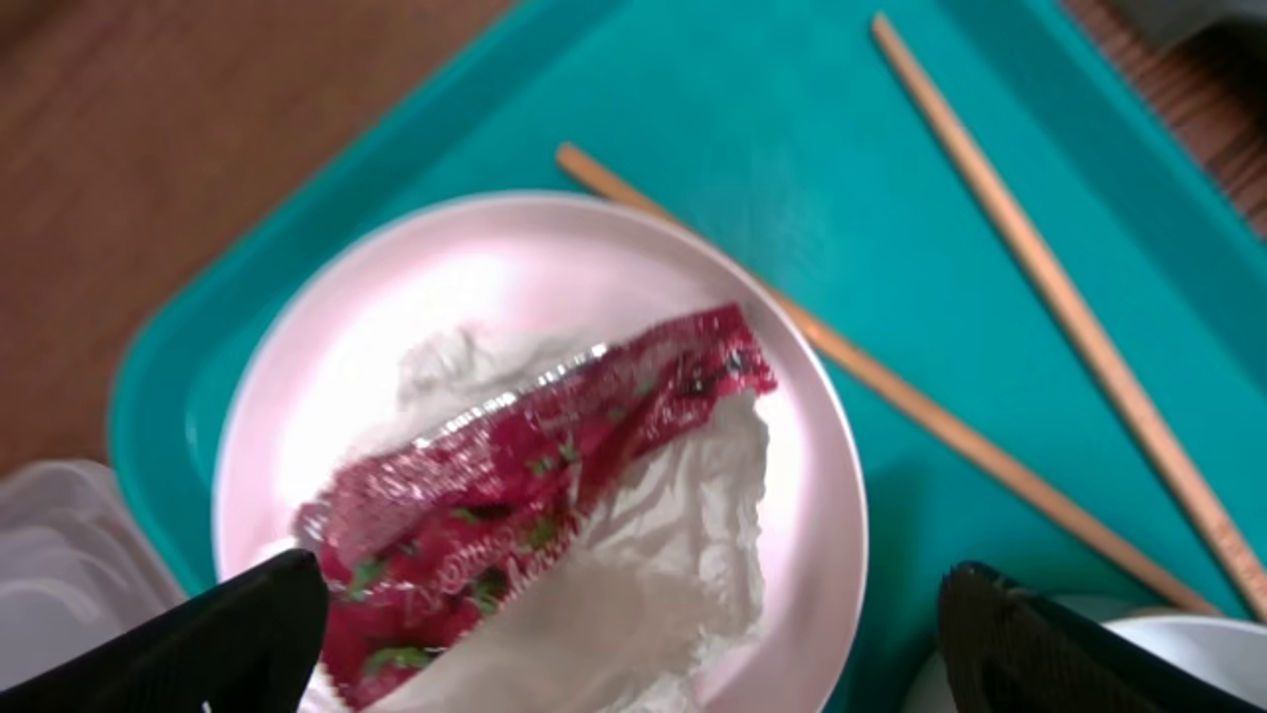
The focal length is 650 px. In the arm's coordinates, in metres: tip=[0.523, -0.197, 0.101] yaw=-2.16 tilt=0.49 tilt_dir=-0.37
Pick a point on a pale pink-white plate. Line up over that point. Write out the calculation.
Pale pink-white plate: at (551, 264)
Where the gripper would land: (663, 493)
Offset right in the image ≈ -0.034 m
Offset up in the image ≈ 0.062 m
Image right, in the arm's axes = (cos(yaw), sin(yaw)) = (cos(-2.16), sin(-2.16)) = (-0.556, -0.831)
Image up, in the arm's axes = (-sin(yaw), cos(yaw)) = (0.831, -0.556)
Move = offset right × image right + offset up × image up = -0.034 × (-0.556, -0.831) + 0.062 × (0.831, -0.556) = (0.070, -0.006) m
Target = tip + move = (0.523, -0.197) + (0.070, -0.006) = (0.593, -0.203) m
Length of the move = √(0.070² + (-0.006)²) = 0.070 m
Lined up to begin with (within 0.02 m)? 0.070 ≥ 0.02, so no
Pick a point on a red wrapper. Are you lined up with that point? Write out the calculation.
Red wrapper: at (446, 517)
Where the gripper would land: (663, 493)
Offset right in the image ≈ -0.055 m
Offset up in the image ≈ -0.007 m
Image right, in the arm's axes = (cos(yaw), sin(yaw)) = (cos(-2.16), sin(-2.16)) = (-0.556, -0.831)
Image up, in the arm's axes = (-sin(yaw), cos(yaw)) = (0.831, -0.556)
Move = offset right × image right + offset up × image up = -0.055 × (-0.556, -0.831) + (-0.007) × (0.831, -0.556) = (0.025, 0.050) m
Target = tip + move = (0.523, -0.197) + (0.025, 0.050) = (0.548, -0.147) m
Length of the move = √(0.025² + 0.050²) = 0.056 m
Lined up (within 0.02 m)? 0.056 ≥ 0.02, so no
